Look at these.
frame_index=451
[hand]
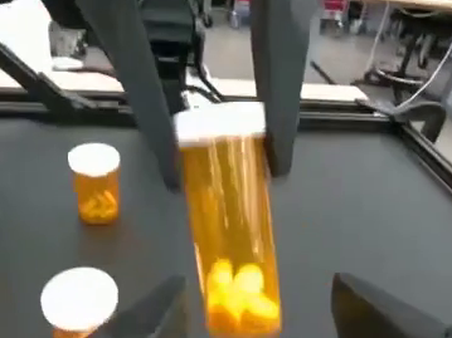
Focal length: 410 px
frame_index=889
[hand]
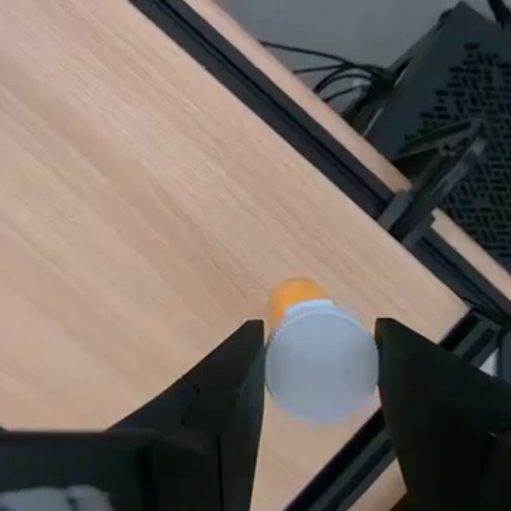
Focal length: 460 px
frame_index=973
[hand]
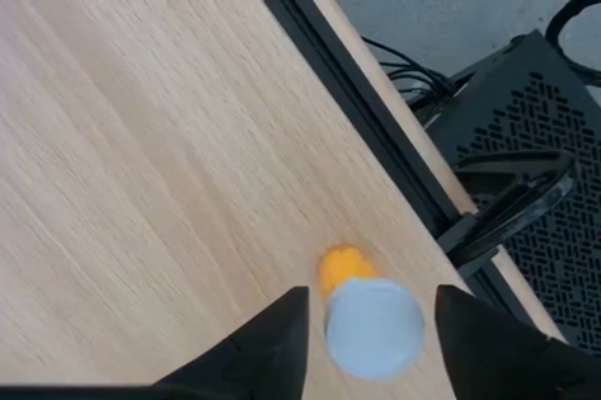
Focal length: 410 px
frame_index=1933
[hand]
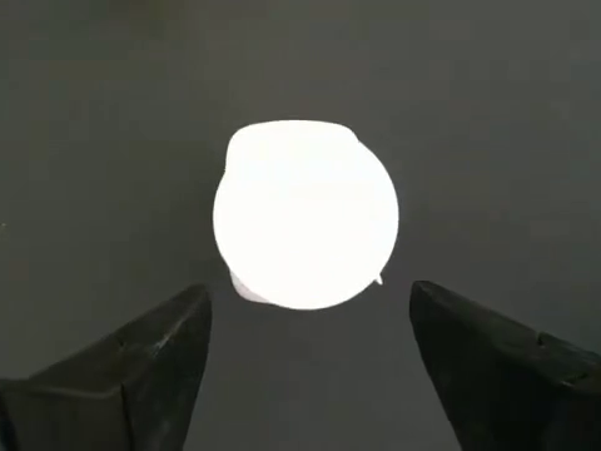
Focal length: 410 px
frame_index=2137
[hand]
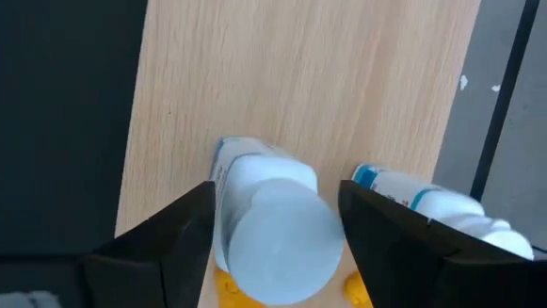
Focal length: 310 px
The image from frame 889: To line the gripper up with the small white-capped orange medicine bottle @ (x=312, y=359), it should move 0.2 centimetres to the left and 0.1 centimetres down.
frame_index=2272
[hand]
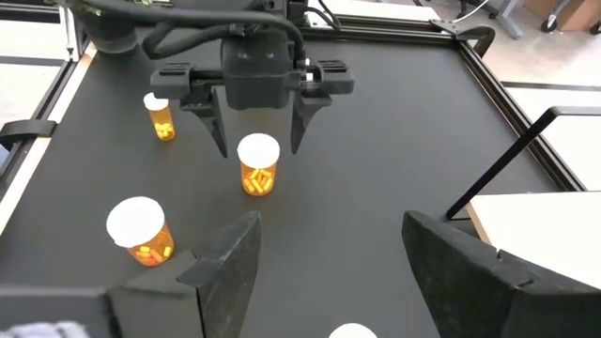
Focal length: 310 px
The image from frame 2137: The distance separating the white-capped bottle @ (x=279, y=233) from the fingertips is 2.5 centimetres.
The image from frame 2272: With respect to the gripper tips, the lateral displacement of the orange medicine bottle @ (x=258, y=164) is 5.6 centimetres to the left.
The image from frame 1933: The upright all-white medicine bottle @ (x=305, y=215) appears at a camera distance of 8.7 centimetres.
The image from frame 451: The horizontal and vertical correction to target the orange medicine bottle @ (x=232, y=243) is 0.7 centimetres to the left and 1.0 centimetres up.
